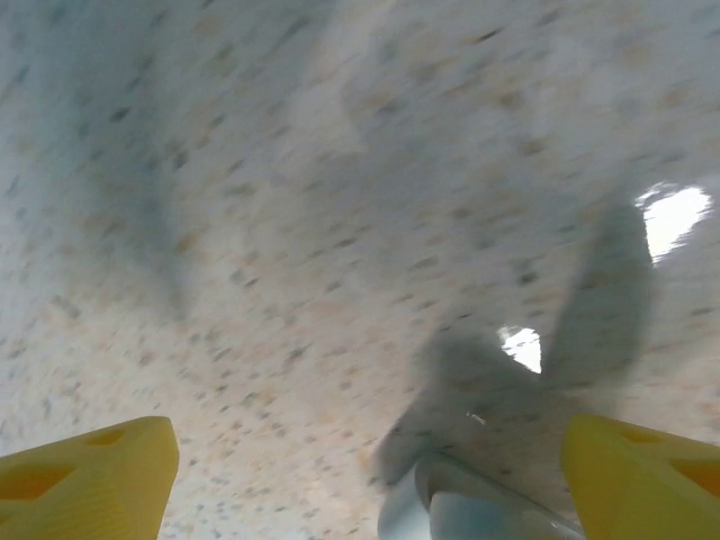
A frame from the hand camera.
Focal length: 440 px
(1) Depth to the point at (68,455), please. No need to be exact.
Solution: 3 inches.
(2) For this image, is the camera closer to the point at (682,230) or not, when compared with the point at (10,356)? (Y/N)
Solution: Y
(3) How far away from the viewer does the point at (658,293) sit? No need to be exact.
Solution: Its depth is about 4 inches.
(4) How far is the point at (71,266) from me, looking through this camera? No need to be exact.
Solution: The point at (71,266) sits about 4 inches away.
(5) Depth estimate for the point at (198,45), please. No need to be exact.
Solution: Approximately 3 inches.
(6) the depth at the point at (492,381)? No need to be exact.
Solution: Estimated at 4 inches.
